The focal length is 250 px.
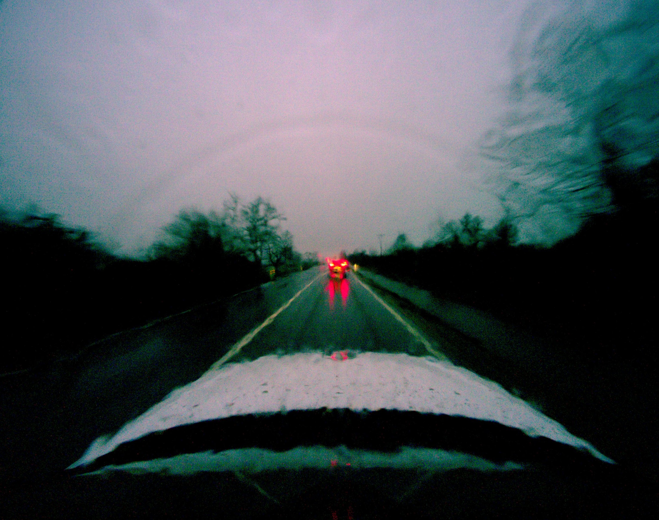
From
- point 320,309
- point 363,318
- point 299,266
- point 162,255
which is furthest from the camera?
point 299,266

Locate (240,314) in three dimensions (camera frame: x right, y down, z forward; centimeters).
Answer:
(-276, 164, 728)

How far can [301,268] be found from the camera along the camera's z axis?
139ft

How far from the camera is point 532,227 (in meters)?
12.2

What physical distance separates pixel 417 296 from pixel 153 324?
9.82m

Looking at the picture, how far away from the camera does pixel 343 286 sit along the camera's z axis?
21303 mm

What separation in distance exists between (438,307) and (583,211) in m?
9.44

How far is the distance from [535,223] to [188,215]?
19.9 metres

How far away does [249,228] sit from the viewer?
997 inches

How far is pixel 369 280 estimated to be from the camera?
1854 cm

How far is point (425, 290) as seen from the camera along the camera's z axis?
13736mm

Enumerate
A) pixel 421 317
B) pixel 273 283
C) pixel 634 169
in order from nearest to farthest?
pixel 421 317, pixel 634 169, pixel 273 283

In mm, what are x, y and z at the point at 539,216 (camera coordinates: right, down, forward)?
(10466, -2101, 12591)

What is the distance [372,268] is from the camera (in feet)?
135

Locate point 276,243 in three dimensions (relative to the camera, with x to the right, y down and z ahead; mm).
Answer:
(-7051, -1780, 30349)

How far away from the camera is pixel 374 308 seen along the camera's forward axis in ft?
25.3

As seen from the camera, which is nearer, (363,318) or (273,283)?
(363,318)

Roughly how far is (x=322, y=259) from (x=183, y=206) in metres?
10.9

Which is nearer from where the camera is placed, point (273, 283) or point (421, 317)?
point (421, 317)

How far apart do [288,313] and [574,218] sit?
45.6 feet

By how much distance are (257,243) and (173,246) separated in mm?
12931

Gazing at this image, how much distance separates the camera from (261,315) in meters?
7.13
